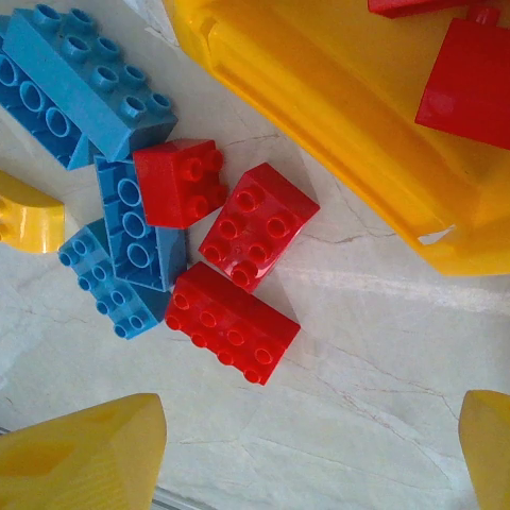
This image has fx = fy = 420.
Which direction, left or right, do you sweep the red brick seen at (490, 79) to get it closer to the gripper, as the camera sees it?
Options: right | left
Answer: left
Which side border of the image, left or right, has more space between it and the red brick seen at (490, 79)?
Options: left | right
Answer: left
